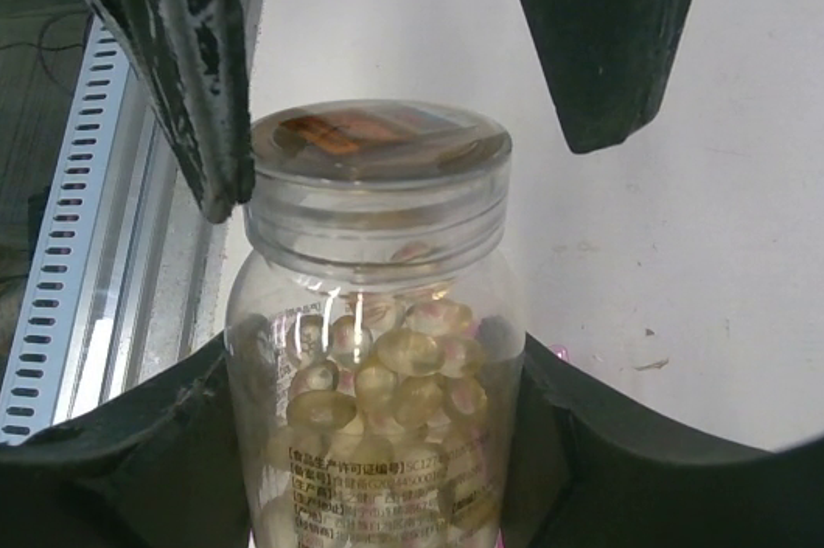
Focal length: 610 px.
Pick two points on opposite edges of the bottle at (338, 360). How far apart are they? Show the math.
Physical span ~ 4.7 cm
Edge pixels: (229, 360), (520, 360)
Span in the image = 520 - 229 = 291 px
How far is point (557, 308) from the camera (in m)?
0.310
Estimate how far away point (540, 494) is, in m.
0.094
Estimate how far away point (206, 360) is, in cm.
10.9
